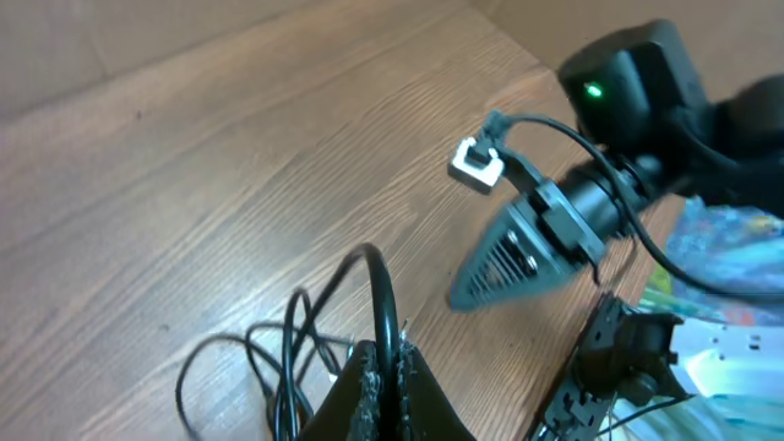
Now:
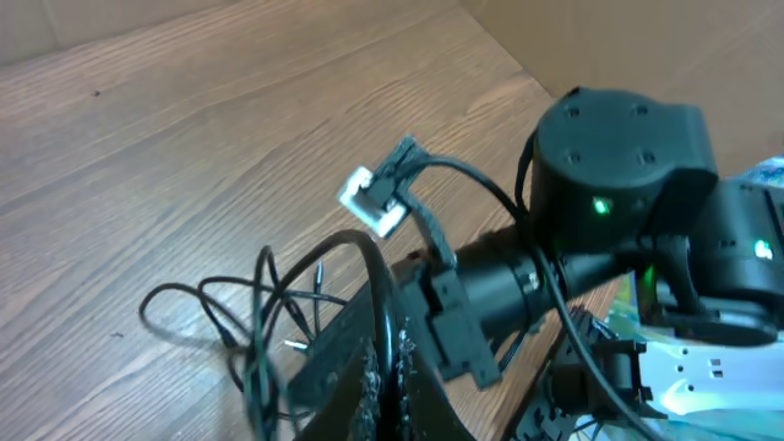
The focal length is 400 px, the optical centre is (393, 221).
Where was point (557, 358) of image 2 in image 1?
[586, 343]
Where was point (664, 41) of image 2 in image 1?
[682, 19]
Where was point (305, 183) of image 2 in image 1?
[327, 184]
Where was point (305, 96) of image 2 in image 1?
[325, 103]
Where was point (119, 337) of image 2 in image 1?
[165, 329]
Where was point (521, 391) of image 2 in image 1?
[549, 377]
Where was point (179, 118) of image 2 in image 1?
[210, 131]
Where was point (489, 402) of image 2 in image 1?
[517, 388]
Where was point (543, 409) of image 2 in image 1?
[572, 394]
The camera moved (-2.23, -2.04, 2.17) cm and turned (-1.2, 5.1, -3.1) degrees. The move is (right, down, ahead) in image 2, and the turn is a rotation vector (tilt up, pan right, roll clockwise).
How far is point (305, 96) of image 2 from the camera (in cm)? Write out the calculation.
In image 1: (325, 103)
Lens distortion: small
With the camera's turn undone = (325, 103) rotated by (1.2, -5.1, 3.1) degrees = (294, 87)
Shift in x = 294 − 305 = -11 px
Pixels from centre = 294 − 393 = -99 px
Depth = (focal length × move right − pixels from centre × move ahead) ÷ shift = (400 × (-2.23) − (-99) × 2.17) ÷ (-11) = (-892 − (-214.83)) ÷ (-11) = -677.17 ÷ (-11) = 61.6 cm
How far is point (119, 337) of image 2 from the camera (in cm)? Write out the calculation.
In image 1: (165, 329)
Lens distortion: small
With the camera's turn undone = (165, 329) rotated by (1.2, -5.1, 3.1) degrees = (111, 312)
Shift in y = 312 − 337 = -25 px
Pixels from centre = 312 − 221 = 91 px
Depth = (focal length × move down − pixels from centre × move ahead) ÷ shift = (400 × (-2.04) − 91 × 2.17) ÷ (-25) = (-816 − 197.47) ÷ (-25) = -1013.47 ÷ (-25) = 40.5 cm
